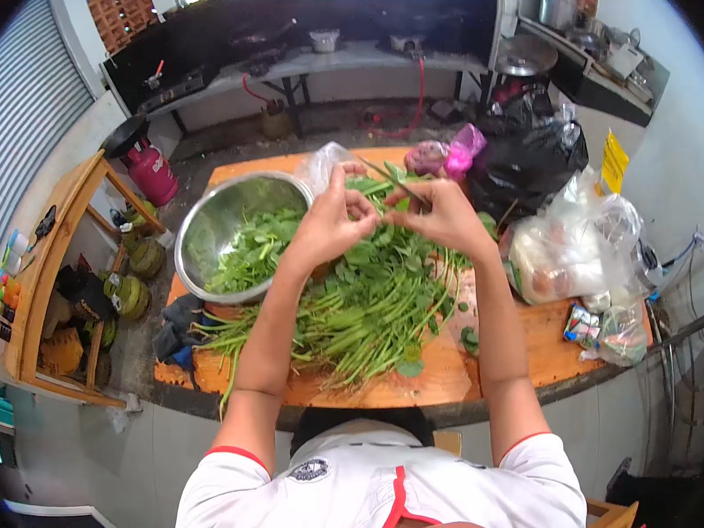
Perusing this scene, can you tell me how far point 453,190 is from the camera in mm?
287

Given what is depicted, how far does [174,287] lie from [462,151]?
671 mm

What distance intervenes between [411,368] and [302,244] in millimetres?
259

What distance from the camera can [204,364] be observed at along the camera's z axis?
421 millimetres

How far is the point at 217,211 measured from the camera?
51.8 centimetres

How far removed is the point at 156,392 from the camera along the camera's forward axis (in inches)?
39.32

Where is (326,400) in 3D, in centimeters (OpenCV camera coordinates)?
(-3.9, 21.3, 38.4)

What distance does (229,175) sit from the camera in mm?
661

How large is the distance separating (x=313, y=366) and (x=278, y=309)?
0.132m

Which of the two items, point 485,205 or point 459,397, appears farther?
point 485,205

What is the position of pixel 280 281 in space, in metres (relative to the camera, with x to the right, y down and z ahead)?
(-0.079, 0.020, 0.290)

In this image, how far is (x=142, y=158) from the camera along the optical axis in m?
1.356

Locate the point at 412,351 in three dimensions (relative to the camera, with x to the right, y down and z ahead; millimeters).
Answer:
(95, 135, 397)

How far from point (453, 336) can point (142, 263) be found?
1.575 meters

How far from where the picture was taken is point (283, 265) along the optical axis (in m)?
0.290

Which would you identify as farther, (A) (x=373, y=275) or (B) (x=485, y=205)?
(B) (x=485, y=205)

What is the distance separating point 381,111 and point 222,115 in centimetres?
131.5

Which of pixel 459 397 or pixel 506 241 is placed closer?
pixel 459 397

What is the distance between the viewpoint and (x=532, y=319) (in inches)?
16.43

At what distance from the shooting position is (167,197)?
5.369 feet

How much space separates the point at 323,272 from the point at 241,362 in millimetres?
238
